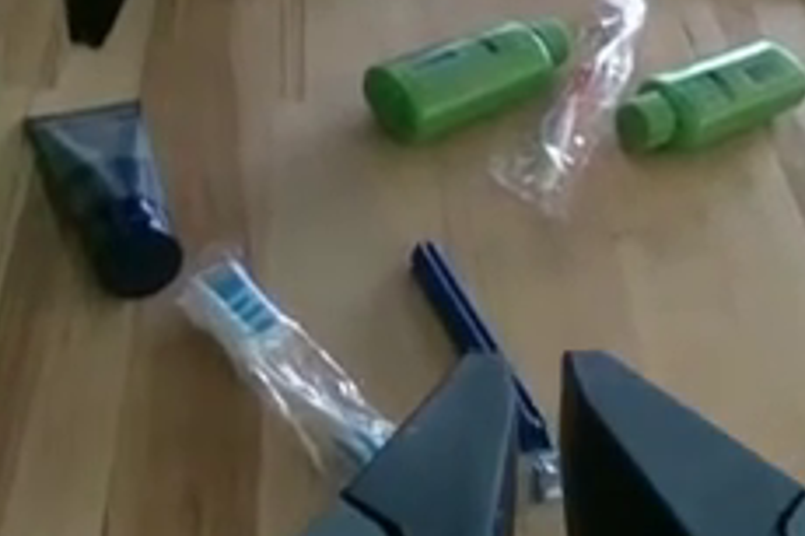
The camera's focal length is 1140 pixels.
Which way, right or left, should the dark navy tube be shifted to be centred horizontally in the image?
right
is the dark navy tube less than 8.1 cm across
yes
